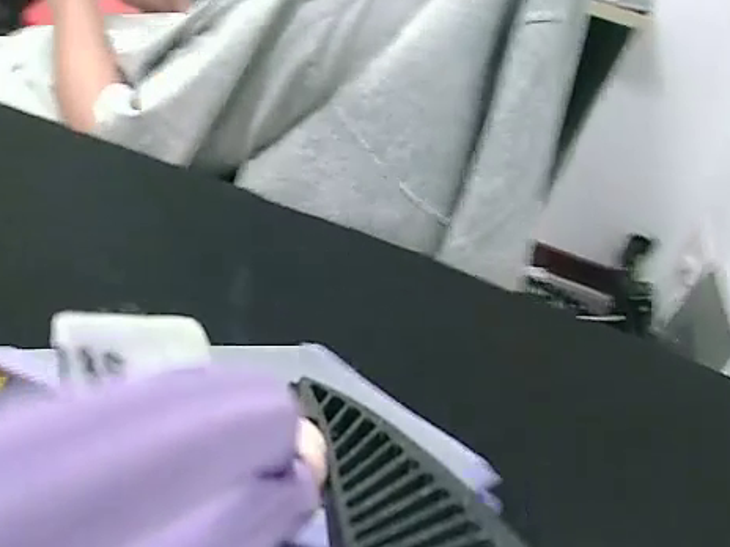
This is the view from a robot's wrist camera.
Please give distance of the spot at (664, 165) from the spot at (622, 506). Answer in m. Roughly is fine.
1.62 meters.
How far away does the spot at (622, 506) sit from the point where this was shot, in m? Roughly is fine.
0.38 meters.
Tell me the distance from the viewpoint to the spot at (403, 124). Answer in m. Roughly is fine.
0.57 meters.
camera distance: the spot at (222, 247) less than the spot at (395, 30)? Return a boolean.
True
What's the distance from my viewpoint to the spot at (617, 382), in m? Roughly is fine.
0.46 meters.
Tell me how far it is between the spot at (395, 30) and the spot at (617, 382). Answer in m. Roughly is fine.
0.32 meters.
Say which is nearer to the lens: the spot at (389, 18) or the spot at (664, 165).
The spot at (389, 18).
